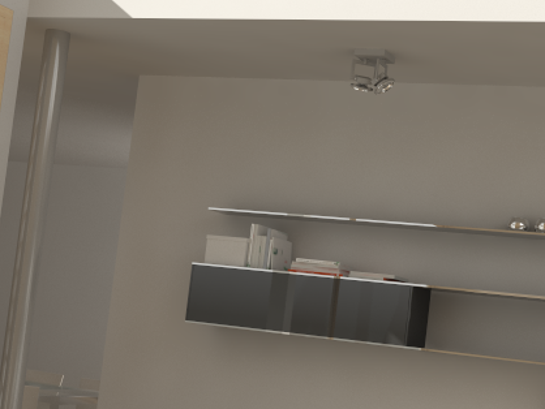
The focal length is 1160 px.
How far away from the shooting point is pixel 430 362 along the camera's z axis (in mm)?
5673

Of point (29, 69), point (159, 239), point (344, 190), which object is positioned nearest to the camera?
point (344, 190)

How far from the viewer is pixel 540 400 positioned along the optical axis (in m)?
5.42

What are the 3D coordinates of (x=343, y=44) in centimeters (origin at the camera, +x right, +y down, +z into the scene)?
(33, -73, 534)

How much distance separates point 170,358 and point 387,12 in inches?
95.0

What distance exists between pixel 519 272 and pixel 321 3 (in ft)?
5.41

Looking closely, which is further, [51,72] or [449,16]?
[51,72]

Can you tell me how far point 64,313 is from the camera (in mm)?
11144

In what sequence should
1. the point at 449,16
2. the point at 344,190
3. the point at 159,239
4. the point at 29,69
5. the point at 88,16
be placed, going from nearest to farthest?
the point at 449,16, the point at 88,16, the point at 344,190, the point at 159,239, the point at 29,69

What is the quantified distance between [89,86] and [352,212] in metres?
2.09

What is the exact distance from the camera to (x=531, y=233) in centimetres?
535

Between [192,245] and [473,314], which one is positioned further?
[192,245]

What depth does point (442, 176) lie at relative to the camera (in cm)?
579

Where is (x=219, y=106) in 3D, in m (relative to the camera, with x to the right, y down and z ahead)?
(-0.28, -0.53, 6.38)

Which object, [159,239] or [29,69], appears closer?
[159,239]

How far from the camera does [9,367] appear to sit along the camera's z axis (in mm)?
5611

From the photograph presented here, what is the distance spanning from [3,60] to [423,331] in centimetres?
237

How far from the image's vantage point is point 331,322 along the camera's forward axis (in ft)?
18.4

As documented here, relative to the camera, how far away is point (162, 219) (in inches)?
253

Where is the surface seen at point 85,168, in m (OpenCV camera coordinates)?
(-1.79, -0.34, 11.28)

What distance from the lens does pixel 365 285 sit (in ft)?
18.2

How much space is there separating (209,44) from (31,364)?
632 centimetres

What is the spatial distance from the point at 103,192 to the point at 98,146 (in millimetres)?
1426
